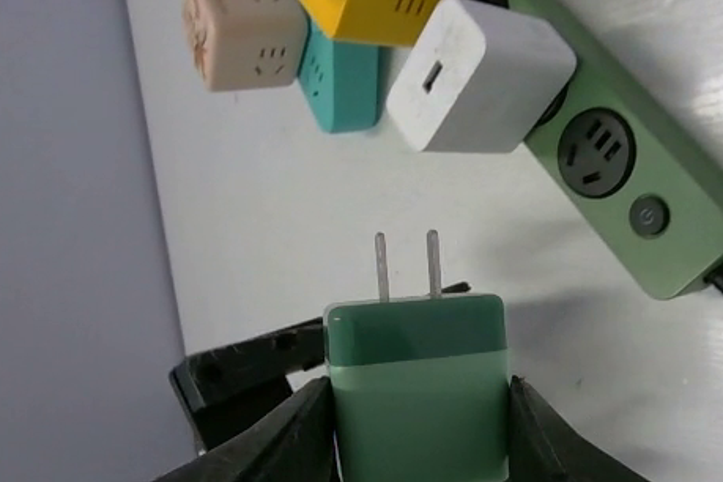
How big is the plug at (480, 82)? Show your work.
Real span ≈ 5.8 cm
Opposite edges: (443, 150), (519, 14)
Span in pixels = √((519 − 443)² + (150 − 14)²) = 156 px
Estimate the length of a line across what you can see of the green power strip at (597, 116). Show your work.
Real span ≈ 5.0 cm
Opposite edges: (543, 166), (635, 82)
Span in pixels = √((635 − 543)² + (166 − 82)²) = 125 px
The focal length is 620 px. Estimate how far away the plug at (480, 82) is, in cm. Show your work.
Depth = focal length × real span ÷ span in pixels = 620 × 5.8 ÷ 156 = 23.1 cm
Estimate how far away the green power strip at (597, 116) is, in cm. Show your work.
Depth = focal length × real span ÷ span in pixels = 620 × 5.0 ÷ 125 = 24.8 cm
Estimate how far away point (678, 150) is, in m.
0.237
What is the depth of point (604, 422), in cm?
31.4
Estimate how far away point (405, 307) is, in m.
0.136
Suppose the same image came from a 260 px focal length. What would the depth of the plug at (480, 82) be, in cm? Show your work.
Depth = focal length × real span ÷ span in pixels = 260 × 5.8 ÷ 156 = 9.7 cm
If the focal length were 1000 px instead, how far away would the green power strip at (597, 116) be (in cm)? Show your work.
Depth = focal length × real span ÷ span in pixels = 1000 × 5.0 ÷ 125 = 40.0 cm
